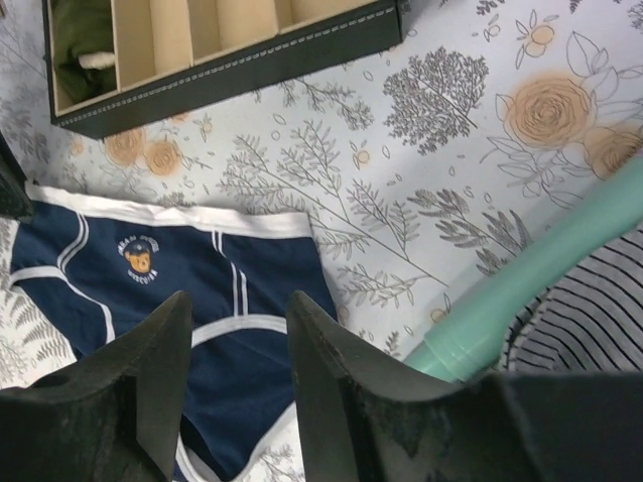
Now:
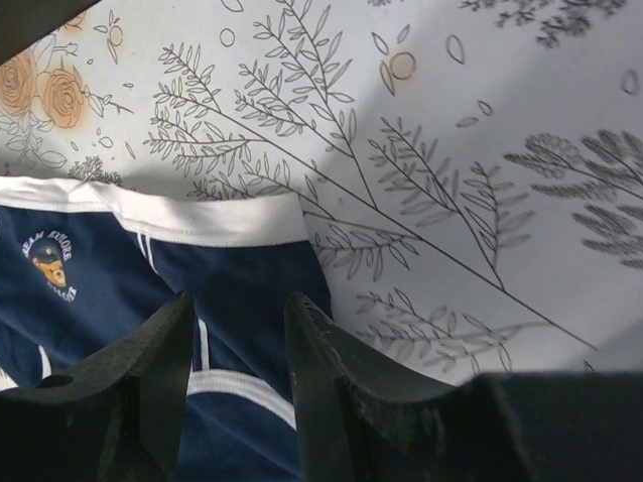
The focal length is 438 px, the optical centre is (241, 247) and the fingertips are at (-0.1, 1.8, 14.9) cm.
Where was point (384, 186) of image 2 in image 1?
[353, 211]
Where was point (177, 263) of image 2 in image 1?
[238, 247]
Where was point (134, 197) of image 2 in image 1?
[212, 210]
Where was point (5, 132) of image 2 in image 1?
[109, 175]
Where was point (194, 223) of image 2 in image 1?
[251, 225]
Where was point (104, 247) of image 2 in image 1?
[182, 244]
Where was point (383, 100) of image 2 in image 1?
[354, 171]
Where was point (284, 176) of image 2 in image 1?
[301, 206]
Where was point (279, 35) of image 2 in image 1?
[304, 137]
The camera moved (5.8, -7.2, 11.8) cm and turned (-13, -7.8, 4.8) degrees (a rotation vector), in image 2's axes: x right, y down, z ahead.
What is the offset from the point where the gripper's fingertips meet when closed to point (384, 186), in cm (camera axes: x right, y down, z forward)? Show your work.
Same point in image 1: (353, 211)
Lens distortion: small
Corrected for the turn = (353, 211) rotated by (13, 7.8, -4.8) degrees = (419, 90)
Parallax in y = 90 - 186 = -96 px
Pixels from centre = 90 - 247 = -157 px
Depth = (focal length * move down - pixels from centre * move ahead) / parallax = (438 * (-7.2) - (-157) * 11.8) / (-96) = (-3153.6 - (-1852.6)) / (-96) = -1301 / (-96) = 13.6 cm
Right of the camera = (x - centre x) * depth / focal length = (384 - 241) * 13.6 / 438 = 4.4 cm
Down from the camera = (y - centre y) * depth / focal length = (186 - 247) * 13.6 / 438 = -1.9 cm
Offset = (right, down, depth) - fingertips = (4.4, -1.9, 13.6) - (-0.1, 1.8, 14.9) = (4.5, -3.7, -1.3) cm
If I closed now, would that point be between the fingertips? no
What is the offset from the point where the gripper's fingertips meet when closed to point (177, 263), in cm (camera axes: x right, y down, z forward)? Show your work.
Same point in image 1: (238, 247)
Lens distortion: small
Corrected for the turn = (238, 247) rotated by (13, 7.8, -4.8) degrees = (295, 143)
Parallax in y = 143 - 263 = -120 px
Pixels from centre = 143 - 247 = -104 px
Depth = (focal length * move down - pixels from centre * move ahead) / parallax = (438 * (-7.2) - (-104) * 11.8) / (-120) = (-3153.6 - (-1227.2)) / (-120) = -1926.4 / (-120) = 16.1 cm
Right of the camera = (x - centre x) * depth / focal length = (177 - 241) * 16.1 / 438 = -2.4 cm
Down from the camera = (y - centre y) * depth / focal length = (263 - 247) * 16.1 / 438 = 0.6 cm
Offset = (right, down, depth) - fingertips = (-2.4, 0.6, 16.1) - (-0.1, 1.8, 14.9) = (-2.3, -1.2, 1.2) cm
If I closed now, would that point be between the fingertips? no
